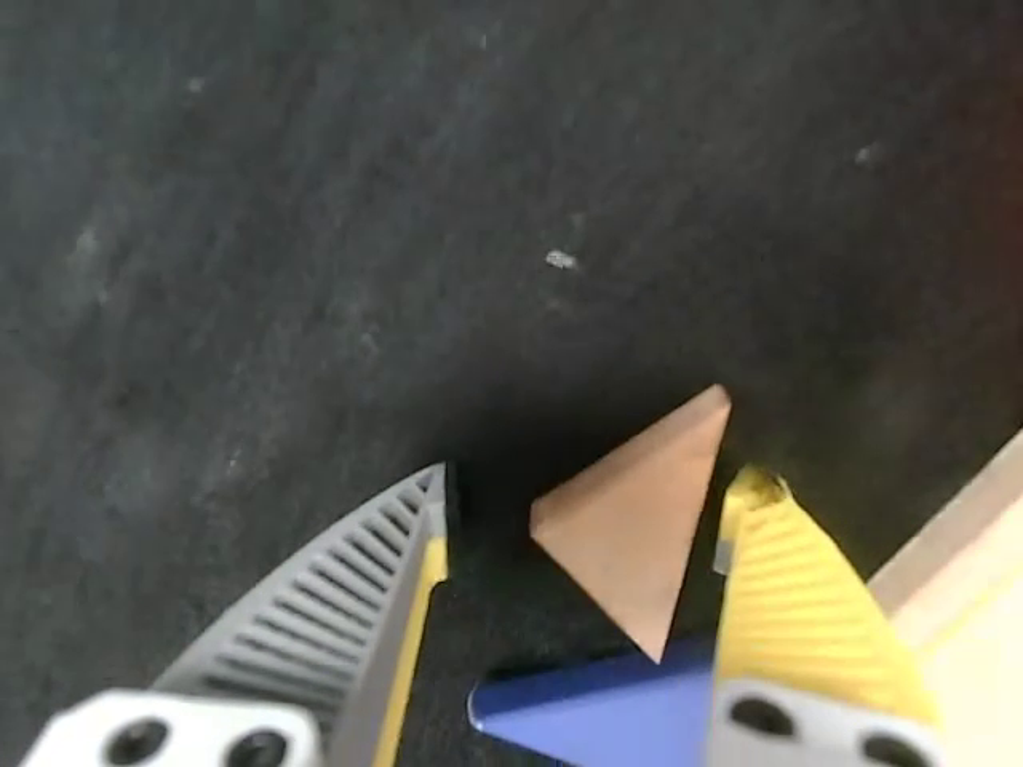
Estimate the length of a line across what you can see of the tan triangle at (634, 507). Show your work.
Real size ≈ 2.2 cm
Edge pixels: (558, 487), (696, 525)
Size in the image = sqrt((696 - 558)^2 + (525 - 487)^2) = 143 px
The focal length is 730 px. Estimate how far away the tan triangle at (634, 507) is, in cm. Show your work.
Depth = focal length * real size / size in the image = 730 * 2.2 / 143 = 11.2 cm
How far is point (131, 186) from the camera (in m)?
0.096
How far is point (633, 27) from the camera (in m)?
0.090
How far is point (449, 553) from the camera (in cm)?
11.2
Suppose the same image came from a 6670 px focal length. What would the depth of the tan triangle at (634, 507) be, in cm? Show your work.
Depth = focal length * real size / size in the image = 6670 * 2.2 / 143 = 102.6 cm
